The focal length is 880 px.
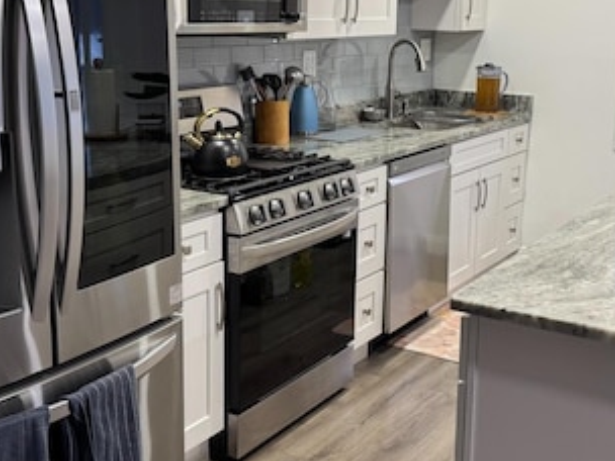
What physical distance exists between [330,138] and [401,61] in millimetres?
1268

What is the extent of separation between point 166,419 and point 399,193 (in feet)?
5.67

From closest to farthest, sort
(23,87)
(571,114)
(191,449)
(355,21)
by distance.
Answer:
(23,87)
(191,449)
(355,21)
(571,114)

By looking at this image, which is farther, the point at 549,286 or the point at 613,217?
the point at 613,217

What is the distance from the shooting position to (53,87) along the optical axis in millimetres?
1854

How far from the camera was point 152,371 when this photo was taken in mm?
2311

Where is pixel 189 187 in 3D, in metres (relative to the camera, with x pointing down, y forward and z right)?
(-0.14, 2.91, -0.39)

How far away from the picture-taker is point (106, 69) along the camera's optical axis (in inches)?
80.2

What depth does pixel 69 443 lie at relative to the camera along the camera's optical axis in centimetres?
204

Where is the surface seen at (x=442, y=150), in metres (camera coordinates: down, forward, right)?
(-0.38, 4.13, 0.64)

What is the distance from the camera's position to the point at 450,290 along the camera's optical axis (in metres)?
4.53

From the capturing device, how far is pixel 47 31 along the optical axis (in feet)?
6.08

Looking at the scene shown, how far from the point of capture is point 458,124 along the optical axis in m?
4.65

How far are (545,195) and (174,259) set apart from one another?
338 cm

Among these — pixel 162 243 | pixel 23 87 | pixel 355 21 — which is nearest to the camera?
pixel 23 87

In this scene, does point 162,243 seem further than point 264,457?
No

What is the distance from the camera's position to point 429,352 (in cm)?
405

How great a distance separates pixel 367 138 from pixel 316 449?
1524mm

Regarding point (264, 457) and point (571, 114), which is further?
point (571, 114)

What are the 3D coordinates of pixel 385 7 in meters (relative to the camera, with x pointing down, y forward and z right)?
(-1.06, 4.11, 0.37)

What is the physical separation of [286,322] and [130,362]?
982mm

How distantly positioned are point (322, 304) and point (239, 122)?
836mm

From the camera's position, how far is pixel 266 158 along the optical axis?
341cm
